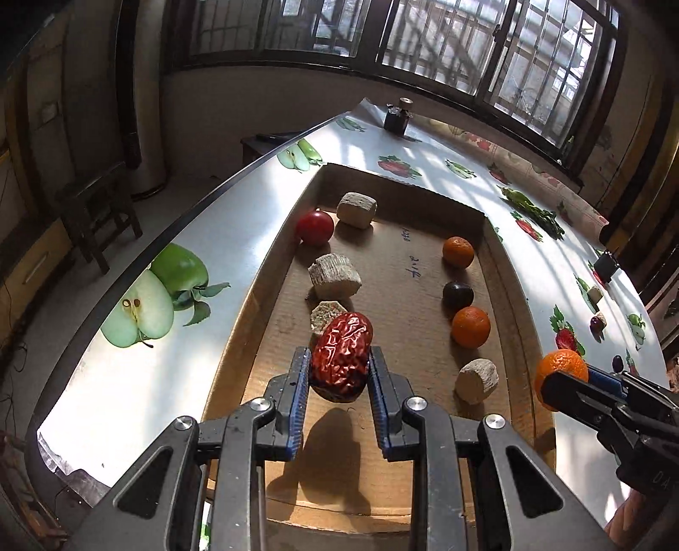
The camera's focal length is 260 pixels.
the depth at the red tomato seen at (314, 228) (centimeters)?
20.6 centimeters, roughly.
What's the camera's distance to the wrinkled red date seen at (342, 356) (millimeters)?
105 millimeters from the camera.
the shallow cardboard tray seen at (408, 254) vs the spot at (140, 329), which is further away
The more distant is the shallow cardboard tray seen at (408, 254).
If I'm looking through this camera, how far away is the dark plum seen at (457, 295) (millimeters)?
193 millimeters, roughly.
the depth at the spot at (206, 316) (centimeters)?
It's about 15.8 centimeters away.
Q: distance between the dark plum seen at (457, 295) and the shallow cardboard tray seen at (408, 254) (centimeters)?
Around 6.5 centimeters, point to point.
